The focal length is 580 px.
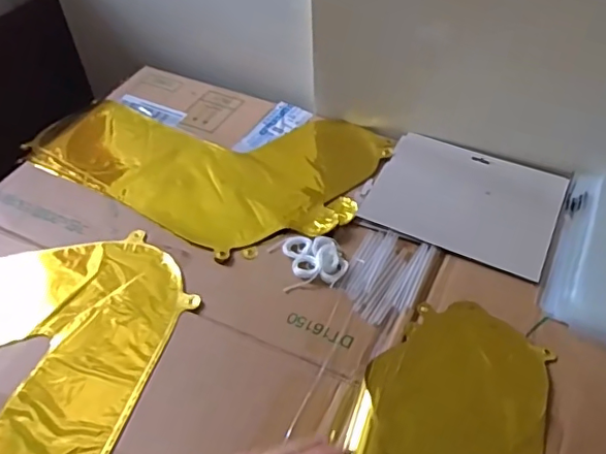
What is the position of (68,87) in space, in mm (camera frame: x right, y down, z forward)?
(-490, -292, 1245)

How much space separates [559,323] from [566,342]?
0.71 inches

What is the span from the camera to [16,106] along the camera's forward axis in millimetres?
1168

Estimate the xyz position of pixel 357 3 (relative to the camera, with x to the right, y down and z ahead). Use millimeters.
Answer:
(60, -244, 637)

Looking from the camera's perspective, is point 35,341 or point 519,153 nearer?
point 35,341

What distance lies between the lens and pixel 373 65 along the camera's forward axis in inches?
26.64

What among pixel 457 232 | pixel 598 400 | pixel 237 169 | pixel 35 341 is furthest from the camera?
pixel 237 169

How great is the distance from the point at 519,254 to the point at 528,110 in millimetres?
200

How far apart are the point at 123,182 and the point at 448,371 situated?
0.42 m

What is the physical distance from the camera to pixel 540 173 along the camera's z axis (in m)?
0.66

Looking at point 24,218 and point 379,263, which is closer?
point 379,263

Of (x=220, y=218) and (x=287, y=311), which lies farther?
(x=220, y=218)

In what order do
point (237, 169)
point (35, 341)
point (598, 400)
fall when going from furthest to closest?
point (237, 169) > point (35, 341) > point (598, 400)

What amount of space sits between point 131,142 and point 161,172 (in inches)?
2.88

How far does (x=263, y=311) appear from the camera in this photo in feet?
1.76

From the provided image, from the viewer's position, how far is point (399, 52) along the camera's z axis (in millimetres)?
666

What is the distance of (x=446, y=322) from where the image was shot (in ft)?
1.71

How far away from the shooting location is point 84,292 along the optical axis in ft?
1.83

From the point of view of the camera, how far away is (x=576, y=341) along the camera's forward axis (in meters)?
0.50

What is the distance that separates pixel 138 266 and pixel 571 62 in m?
0.52

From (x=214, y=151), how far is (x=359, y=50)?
207mm

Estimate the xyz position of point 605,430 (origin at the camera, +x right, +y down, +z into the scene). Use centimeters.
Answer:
(24.2, 16.3, 44.9)

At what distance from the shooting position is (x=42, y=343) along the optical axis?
522mm
